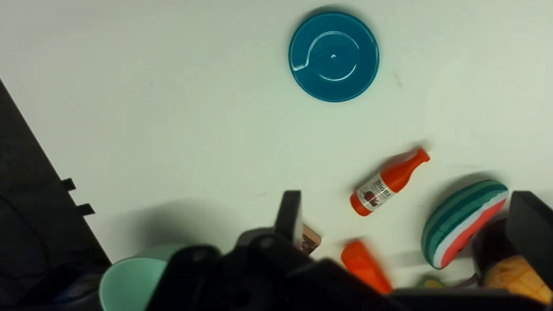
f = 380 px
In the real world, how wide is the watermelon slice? ~0.052 m
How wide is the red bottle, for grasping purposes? ~0.034 m
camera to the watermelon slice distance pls ~0.450 m
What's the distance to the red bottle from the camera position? ~0.451 m
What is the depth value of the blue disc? ~0.428 m
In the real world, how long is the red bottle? ~0.110 m
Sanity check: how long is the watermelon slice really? ~0.126 m
